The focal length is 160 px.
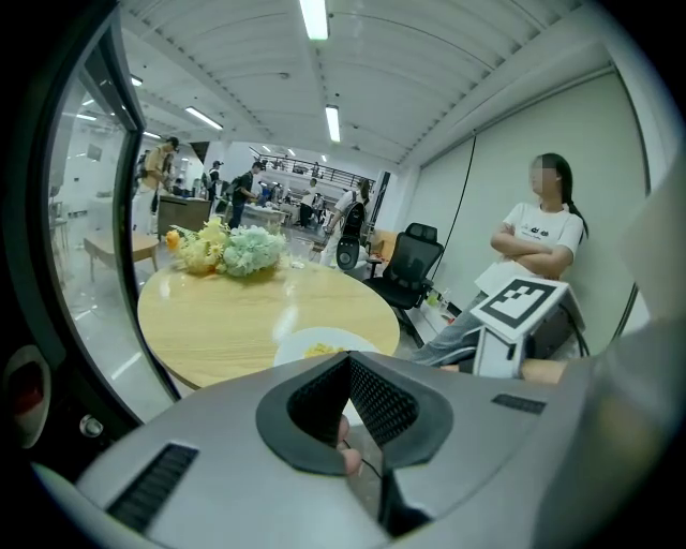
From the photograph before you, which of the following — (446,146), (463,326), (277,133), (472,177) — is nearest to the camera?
(463,326)

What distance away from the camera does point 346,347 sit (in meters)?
0.230

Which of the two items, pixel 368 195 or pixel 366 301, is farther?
pixel 368 195

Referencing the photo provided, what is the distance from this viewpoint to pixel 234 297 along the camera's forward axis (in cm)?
27.2

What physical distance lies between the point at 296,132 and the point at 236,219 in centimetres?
257.1

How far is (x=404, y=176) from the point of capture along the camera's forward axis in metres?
3.342

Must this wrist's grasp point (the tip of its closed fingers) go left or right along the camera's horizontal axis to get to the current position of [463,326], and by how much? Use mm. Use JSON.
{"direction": "right", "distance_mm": 582}

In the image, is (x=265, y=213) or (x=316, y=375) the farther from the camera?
(x=265, y=213)

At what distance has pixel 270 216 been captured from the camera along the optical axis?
133.09 inches

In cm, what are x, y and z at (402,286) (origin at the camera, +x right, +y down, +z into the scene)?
(61.2, 15.3, 168.5)

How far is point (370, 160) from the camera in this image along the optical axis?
11.768ft

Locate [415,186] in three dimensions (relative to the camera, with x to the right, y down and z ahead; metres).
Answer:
(1.508, -1.876, 3.108)

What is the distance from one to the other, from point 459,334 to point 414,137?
3.431m

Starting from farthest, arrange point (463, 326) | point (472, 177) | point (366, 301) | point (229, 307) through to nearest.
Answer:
point (472, 177), point (463, 326), point (366, 301), point (229, 307)

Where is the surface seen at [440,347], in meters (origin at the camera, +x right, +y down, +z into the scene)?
(0.519, 0.415, 0.772)

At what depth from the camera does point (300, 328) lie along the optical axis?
25.6 centimetres

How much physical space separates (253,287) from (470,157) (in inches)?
102.98

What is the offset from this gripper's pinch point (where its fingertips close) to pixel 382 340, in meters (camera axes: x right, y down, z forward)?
(0.060, 0.074, 0.176)

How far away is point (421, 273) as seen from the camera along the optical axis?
1612 millimetres

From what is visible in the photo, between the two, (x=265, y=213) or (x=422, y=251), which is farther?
(x=265, y=213)

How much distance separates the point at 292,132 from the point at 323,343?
4743 mm

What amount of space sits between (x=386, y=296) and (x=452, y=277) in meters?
0.856

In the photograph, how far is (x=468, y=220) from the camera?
1469 millimetres

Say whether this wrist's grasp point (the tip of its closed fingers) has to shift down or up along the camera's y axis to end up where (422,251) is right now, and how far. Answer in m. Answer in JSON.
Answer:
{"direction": "up", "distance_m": 0.279}

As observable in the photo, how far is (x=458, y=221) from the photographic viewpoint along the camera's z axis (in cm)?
165.6

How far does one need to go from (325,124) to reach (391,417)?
413.9cm

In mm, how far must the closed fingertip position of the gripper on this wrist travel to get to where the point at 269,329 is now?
176
